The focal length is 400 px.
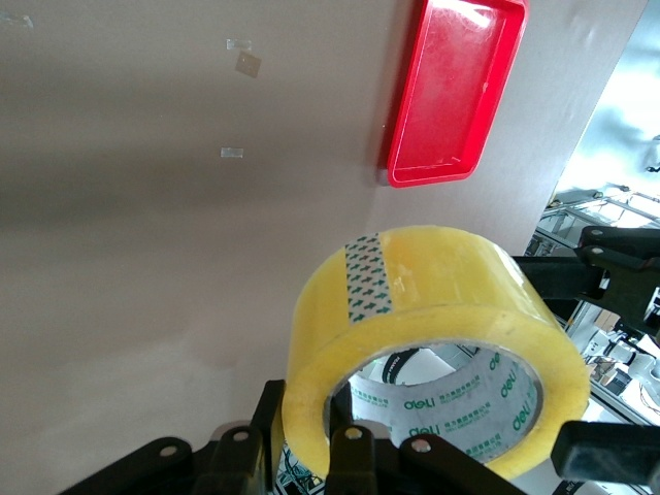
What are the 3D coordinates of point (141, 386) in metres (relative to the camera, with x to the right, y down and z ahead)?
(-0.312, 0.219, 0.646)

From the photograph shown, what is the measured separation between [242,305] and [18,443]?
0.36 metres

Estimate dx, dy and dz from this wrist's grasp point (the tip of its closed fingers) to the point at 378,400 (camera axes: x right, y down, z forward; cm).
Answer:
(3.2, 0.9, 2.8)

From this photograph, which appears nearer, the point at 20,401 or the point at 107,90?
the point at 107,90

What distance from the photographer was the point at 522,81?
2.823 feet

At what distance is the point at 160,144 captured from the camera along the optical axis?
1.572 ft

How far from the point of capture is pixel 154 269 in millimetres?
557

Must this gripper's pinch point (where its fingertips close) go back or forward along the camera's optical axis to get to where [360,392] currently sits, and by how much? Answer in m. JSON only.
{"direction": "forward", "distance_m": 0.026}

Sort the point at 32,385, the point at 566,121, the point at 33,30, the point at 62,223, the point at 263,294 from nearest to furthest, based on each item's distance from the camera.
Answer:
the point at 33,30 < the point at 62,223 < the point at 32,385 < the point at 263,294 < the point at 566,121

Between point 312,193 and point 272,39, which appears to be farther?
point 312,193

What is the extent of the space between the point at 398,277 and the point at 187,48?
0.44 m

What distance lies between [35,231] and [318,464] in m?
0.45

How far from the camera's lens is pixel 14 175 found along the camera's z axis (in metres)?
0.41

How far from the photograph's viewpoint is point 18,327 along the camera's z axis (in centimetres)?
48.4

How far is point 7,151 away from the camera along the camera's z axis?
0.40 meters

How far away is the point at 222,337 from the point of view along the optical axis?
702 mm

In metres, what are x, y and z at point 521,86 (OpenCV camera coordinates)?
(0.411, -0.363, 0.867)

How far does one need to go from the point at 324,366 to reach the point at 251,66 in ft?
1.54

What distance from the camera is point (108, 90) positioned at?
42.0cm

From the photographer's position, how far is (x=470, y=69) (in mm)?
731

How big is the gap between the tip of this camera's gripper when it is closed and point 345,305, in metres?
0.06

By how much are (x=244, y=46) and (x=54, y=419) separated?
1.916ft

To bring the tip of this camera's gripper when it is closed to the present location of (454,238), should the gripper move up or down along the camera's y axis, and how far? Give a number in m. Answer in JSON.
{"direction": "up", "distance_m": 0.067}

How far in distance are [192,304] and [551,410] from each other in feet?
1.88

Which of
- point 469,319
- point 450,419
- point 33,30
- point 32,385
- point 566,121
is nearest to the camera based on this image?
point 469,319

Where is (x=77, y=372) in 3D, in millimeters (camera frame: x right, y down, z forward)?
(-363, 172, 563)

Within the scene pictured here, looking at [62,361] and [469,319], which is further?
[62,361]
